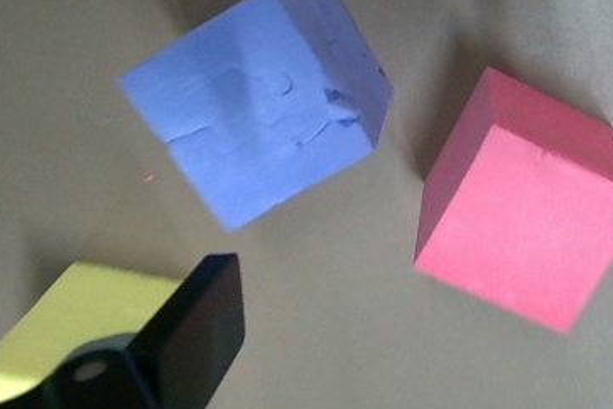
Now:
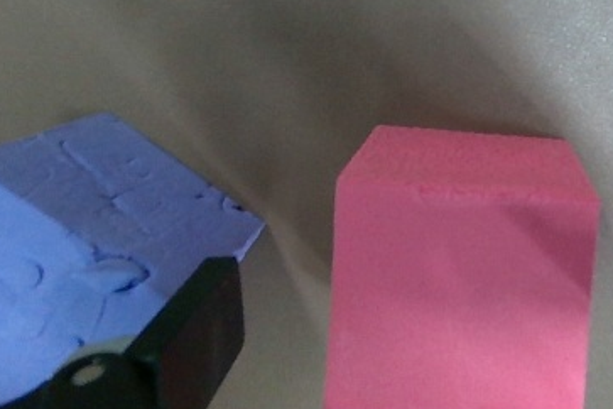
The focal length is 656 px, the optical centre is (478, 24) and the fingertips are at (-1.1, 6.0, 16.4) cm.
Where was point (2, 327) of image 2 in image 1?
[251, 109]
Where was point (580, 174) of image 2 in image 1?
out of view
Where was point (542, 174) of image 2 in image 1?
[611, 162]
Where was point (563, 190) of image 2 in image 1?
out of view
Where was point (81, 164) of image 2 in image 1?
[316, 9]
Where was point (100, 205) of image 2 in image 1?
[328, 49]
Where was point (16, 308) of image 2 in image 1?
[264, 102]
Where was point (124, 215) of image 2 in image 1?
[339, 62]
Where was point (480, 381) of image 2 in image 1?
[524, 275]
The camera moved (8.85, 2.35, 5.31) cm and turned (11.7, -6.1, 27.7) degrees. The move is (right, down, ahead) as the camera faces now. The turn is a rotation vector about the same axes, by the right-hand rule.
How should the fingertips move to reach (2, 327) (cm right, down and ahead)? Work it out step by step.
In image 1: (251, 109)
Lens distortion: small
Corrected for the turn = (251, 109) rotated by (-11.7, 6.1, -27.7) degrees = (412, 327)
Parallax in x = 412 − 2 = 410 px
Pixels from centre = 412 − 478 = -66 px
Depth = (focal length × move right − pixels from centre × move ahead) ÷ parallax = (656 × 8.85 − (-66) × 5.31) ÷ 410 = (5805.6 − (-350.46)) ÷ 410 = 6156.06 ÷ 410 = 15.0 cm
Right of the camera = (x − centre x) × depth ÷ focal length = (2 − 478) × 15.0 ÷ 656 = -10.9 cm
Down from the camera = (y − centre y) × depth ÷ focal length = (327 − 24) × 15.0 ÷ 656 = 6.9 cm
Offset = (right, down, depth) − fingertips = (-10.9, 6.9, 15.0) − (-1.1, 6.0, 16.4) = (-9.8, 0.9, -1.4) cm
Would closing now pinch that exact spot? no
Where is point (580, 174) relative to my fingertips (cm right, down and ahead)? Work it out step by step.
In image 1: out of view, so can't triangulate
Depth ≈ 16.6 cm
Right of the camera = (x − centre x) × depth ÷ focal length = (580 − 478) × 16.6 ÷ 656 = 2.6 cm
Down from the camera = (y − centre y) × depth ÷ focal length = (174 − 24) × 16.6 ÷ 656 = 3.8 cm
Offset = (right, down, depth) − fingertips = (2.6, 3.8, 16.6) − (-1.1, 6.0, 16.4) = (3.7, -2.2, 0.2) cm
Would closing now pinch that exact spot? no
